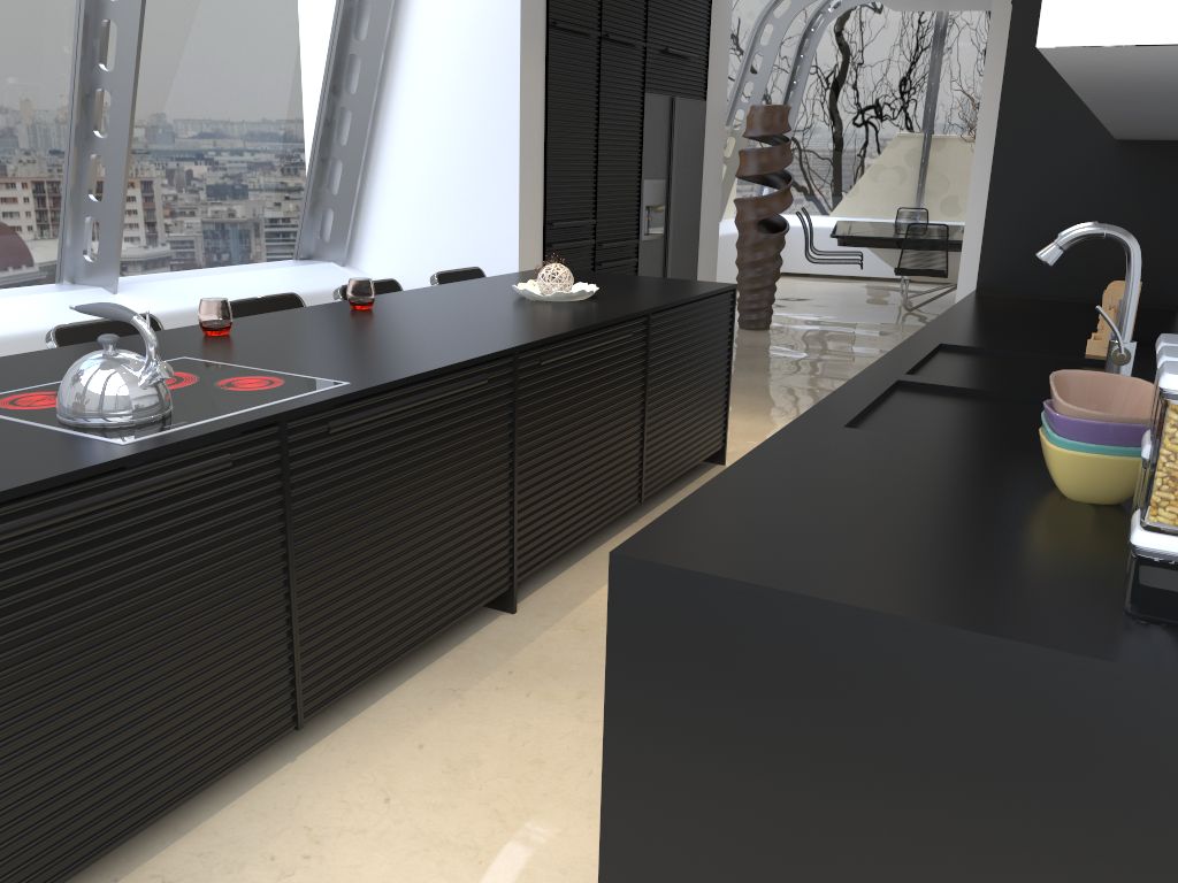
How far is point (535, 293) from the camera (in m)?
3.984
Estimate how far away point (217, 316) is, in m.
2.984
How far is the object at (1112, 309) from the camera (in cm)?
332.6
